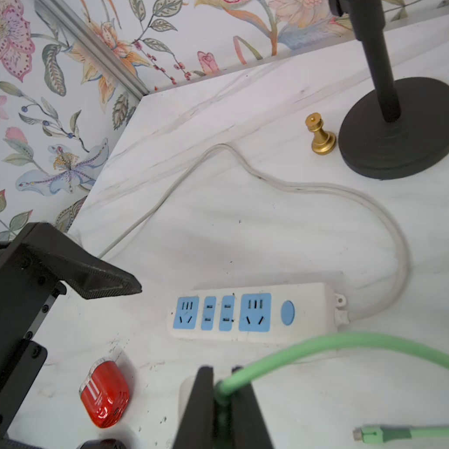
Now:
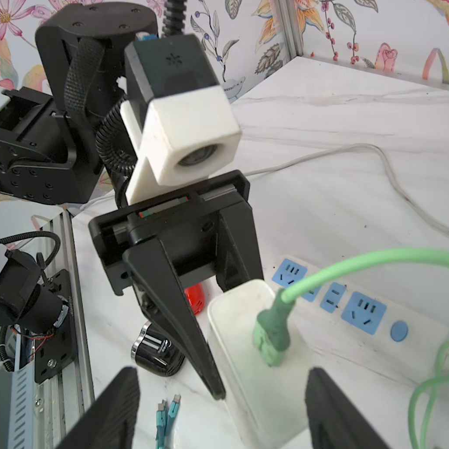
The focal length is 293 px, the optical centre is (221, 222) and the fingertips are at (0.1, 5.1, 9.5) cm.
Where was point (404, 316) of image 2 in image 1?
[287, 294]
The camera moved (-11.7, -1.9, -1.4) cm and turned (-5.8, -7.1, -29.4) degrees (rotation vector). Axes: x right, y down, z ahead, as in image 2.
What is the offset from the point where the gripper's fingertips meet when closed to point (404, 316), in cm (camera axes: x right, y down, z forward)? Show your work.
Same point in image 1: (287, 294)
Lens distortion: small
Without the rotation = (287, 294) rotated by (5.8, 7.1, 29.4) degrees = (285, 298)
Shift in x = 285 - 404 = -119 px
Pixels from centre = 285 - 221 = 64 px
Depth = (focal length * move right - pixels from centre * move ahead) / shift = (293 * (-11.7) - 64 * (-1.4)) / (-119) = (-3428.1 - (-89.6)) / (-119) = -3338.5 / (-119) = 28.1 cm
Right of the camera ≈ 17.7 cm
Down from the camera ≈ 8.5 cm
From the fingertips = (right, down, depth) - fingertips = (17.7, 8.5, 28.1) - (0.1, 5.1, 9.5) = (17.6, 3.4, 18.6) cm
Between the fingers? no
